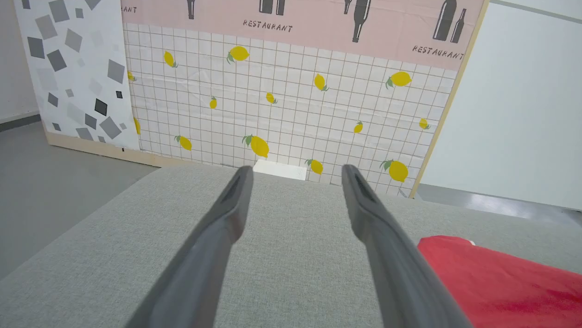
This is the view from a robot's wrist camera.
Along the camera's viewing axis, the spot at (184, 20) is 783 millimeters out.
Measured point to point, the spot at (242, 121) and the backdrop at (293, 104) are 222 millimeters apart.
The range offset of the backdrop at (293, 104) beyond the spot at (219, 253) is 802 millimeters.
Of the spot at (475, 150) and the spot at (522, 69), the camera is closer to the spot at (522, 69).
